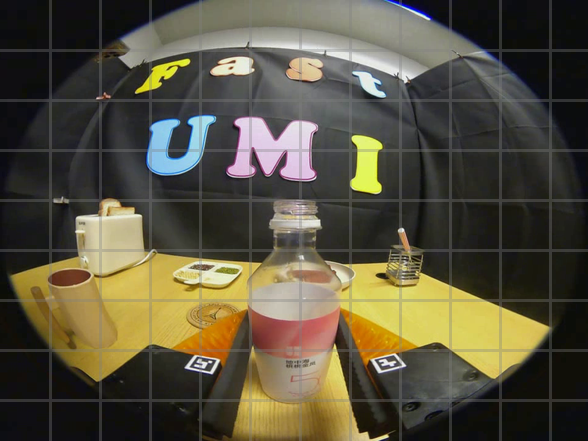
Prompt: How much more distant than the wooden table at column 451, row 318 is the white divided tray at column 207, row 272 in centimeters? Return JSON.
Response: {"result_cm": 19.2}

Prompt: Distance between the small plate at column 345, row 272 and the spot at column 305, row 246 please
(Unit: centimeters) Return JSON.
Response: {"result_cm": 41.8}

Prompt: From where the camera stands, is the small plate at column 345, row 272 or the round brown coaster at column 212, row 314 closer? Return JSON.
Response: {"result": "round brown coaster"}

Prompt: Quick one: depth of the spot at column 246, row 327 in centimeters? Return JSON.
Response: {"result_cm": 11.2}

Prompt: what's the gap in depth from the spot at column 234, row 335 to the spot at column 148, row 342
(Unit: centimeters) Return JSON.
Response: {"result_cm": 4.3}

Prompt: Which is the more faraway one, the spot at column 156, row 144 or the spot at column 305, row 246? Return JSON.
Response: {"result": "spot at column 156, row 144"}

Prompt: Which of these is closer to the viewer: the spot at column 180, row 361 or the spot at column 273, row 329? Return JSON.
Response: {"result": "spot at column 180, row 361"}

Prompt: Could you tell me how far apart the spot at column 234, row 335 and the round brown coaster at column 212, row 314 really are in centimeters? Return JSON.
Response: {"result_cm": 15.9}

